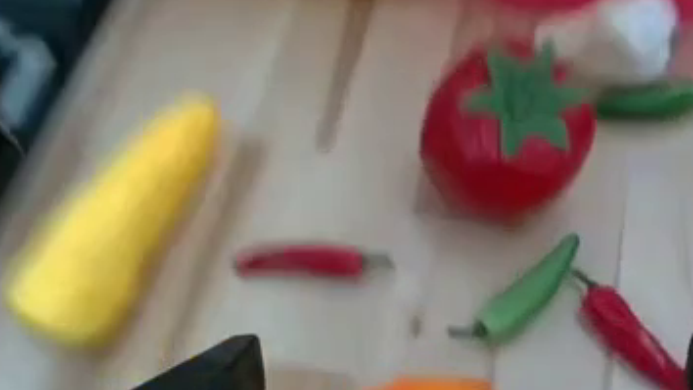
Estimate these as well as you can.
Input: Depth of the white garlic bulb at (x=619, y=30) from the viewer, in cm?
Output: about 27.0 cm
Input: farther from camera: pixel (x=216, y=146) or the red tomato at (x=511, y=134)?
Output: pixel (x=216, y=146)
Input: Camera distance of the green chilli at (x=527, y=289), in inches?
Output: about 9.5 in
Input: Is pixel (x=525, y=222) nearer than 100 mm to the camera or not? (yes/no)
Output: no
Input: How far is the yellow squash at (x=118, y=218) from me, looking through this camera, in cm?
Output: about 26.1 cm
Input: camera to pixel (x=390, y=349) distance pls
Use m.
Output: about 0.248 m
